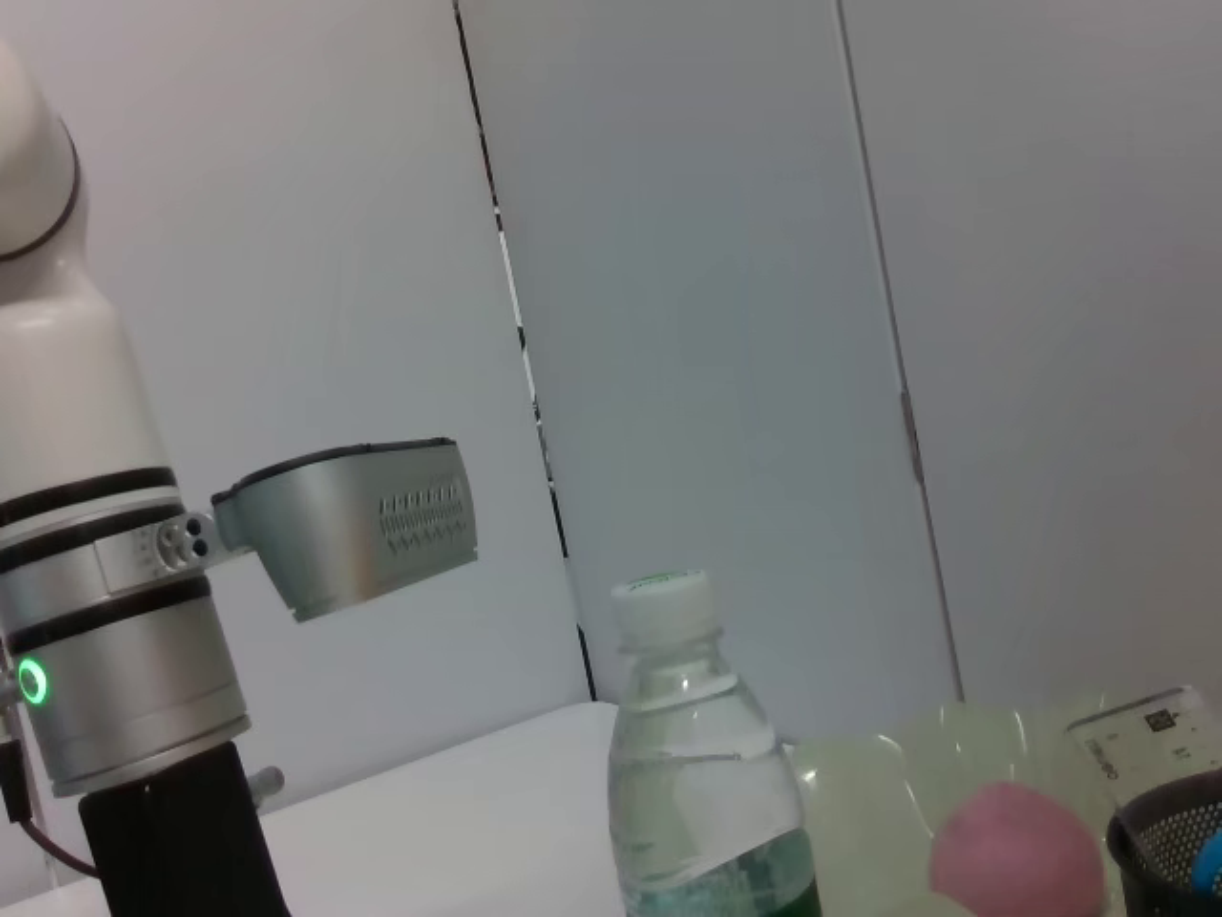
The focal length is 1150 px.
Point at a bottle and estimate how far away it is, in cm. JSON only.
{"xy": [711, 841], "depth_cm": 33.4}
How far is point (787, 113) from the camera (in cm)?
62.2
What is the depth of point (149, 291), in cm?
79.5
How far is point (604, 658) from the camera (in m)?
0.924
